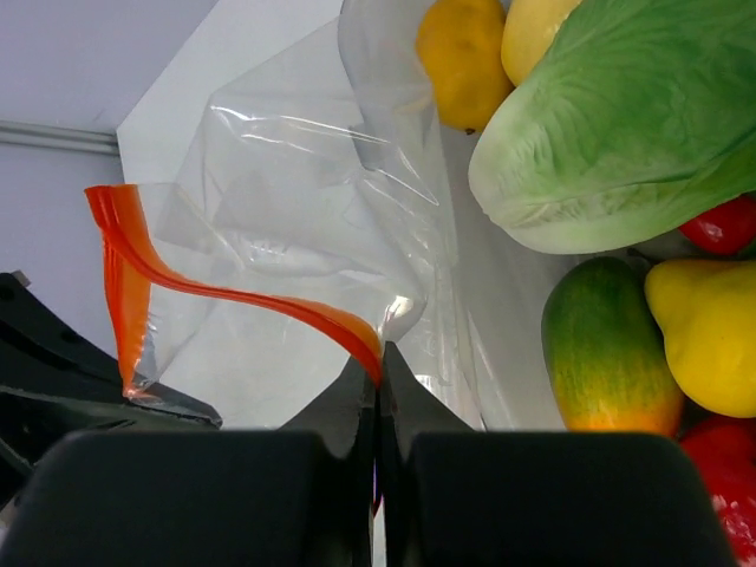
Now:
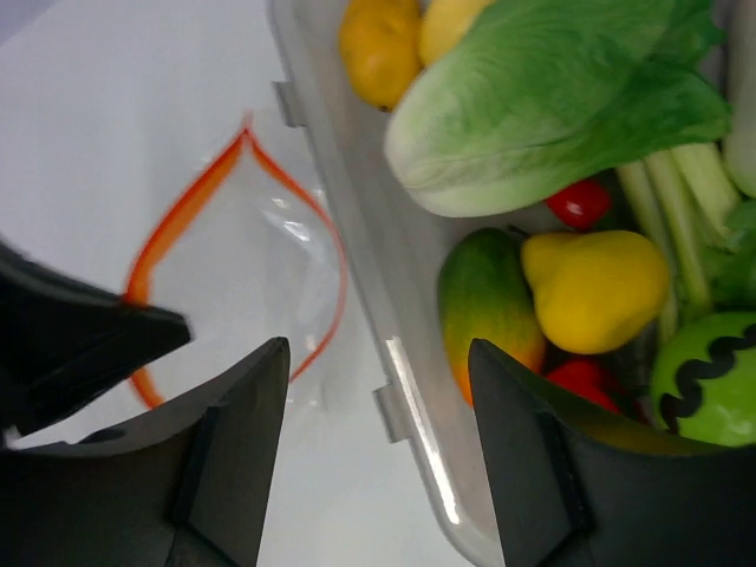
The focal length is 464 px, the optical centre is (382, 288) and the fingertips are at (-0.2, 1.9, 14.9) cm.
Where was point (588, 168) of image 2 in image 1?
[726, 194]
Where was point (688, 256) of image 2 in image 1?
out of view
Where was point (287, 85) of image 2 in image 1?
[361, 127]
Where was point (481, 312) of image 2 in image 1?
[595, 364]
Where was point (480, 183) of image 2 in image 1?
[582, 220]
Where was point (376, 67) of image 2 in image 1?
[455, 89]
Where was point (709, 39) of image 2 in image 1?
out of view
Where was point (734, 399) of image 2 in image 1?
out of view
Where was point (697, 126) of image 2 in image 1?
out of view
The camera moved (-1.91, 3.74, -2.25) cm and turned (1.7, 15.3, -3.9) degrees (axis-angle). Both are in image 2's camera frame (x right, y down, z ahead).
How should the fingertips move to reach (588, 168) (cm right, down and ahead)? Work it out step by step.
Same point in image 1: (726, 194)
Lens distortion: small
Corrected for the turn = (726, 194) rotated by (-1.7, -15.3, 3.9) degrees = (566, 237)
Disparity in y = 237 − 168 = 69 px
Pixels from centre = 237 − 288 = -51 px
Depth = (focal length × move down − pixels from centre × move ahead) ÷ disparity = (464 × 3.74 − (-51) × (-2.25)) ÷ 69 = (1735.36 − 114.75) ÷ 69 = 1620.61 ÷ 69 = 23.5 cm
Right of the camera = (x − centre x) × depth ÷ focal length = (588 − 382) × 23.5 ÷ 464 = 10.4 cm
Down from the camera = (y − centre y) × depth ÷ focal length = (168 − 288) × 23.5 ÷ 464 = -6.1 cm
From the fingertips = (right, down, depth) − fingertips = (10.4, -6.1, 23.5) − (-0.2, 1.9, 14.9) = (10.6, -8.0, 8.6) cm
Between the fingers? no
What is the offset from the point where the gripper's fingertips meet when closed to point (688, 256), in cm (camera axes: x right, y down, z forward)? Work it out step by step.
Same point in image 1: out of view, so can't triangulate
Depth by eye ≈ 26.1 cm
Right of the camera ≈ 17.4 cm
Down from the camera ≈ -1.8 cm
From the fingertips = (right, down, depth) − fingertips = (17.4, -1.8, 26.1) − (-0.2, 1.9, 14.9) = (17.6, -3.7, 11.2) cm
Between the fingers? no
